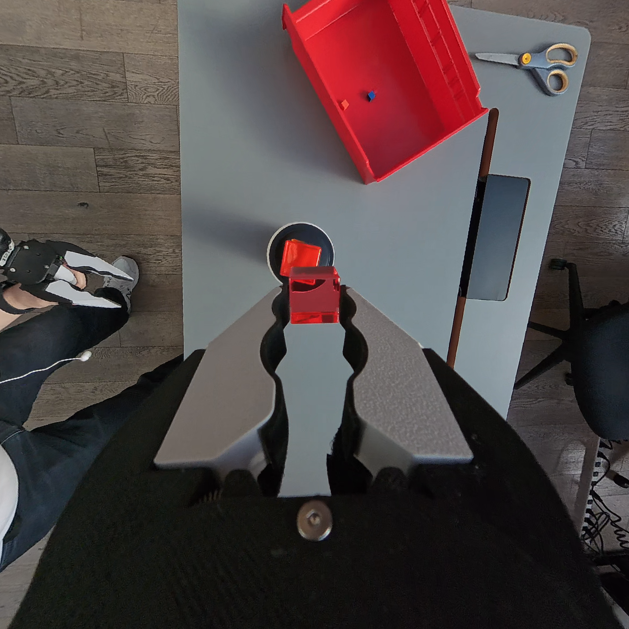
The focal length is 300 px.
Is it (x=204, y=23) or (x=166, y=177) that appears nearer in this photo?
(x=204, y=23)

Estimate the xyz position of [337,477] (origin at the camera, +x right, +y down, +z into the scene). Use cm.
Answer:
(5.4, 39.1, 70.9)

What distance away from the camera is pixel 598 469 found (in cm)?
168.5

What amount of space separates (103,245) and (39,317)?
618mm

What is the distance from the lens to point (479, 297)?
25.43 inches

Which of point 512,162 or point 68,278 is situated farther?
point 512,162

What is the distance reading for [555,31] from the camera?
0.55 meters

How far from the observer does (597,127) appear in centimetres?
131.6

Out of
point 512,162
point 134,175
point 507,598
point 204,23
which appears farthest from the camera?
point 134,175

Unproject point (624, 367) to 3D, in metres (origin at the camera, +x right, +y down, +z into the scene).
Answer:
(1.080, 0.185, 1.018)

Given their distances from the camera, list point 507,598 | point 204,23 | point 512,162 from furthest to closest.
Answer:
1. point 512,162
2. point 204,23
3. point 507,598

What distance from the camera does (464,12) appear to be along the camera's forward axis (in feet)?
1.74

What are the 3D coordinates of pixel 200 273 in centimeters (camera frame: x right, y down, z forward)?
(-22.8, -8.3, 59.2)

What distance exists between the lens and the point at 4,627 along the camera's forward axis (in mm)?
1615

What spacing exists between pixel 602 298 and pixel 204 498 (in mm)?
2079

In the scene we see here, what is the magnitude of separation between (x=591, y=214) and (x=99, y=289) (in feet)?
7.30

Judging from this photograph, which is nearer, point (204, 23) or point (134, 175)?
point (204, 23)

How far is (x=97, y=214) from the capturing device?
4.035 ft

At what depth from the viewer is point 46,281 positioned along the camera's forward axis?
478mm

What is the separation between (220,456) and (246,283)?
1.837 ft

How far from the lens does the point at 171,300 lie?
1.33 meters

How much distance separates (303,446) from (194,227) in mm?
529

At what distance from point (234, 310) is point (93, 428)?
1.646 feet
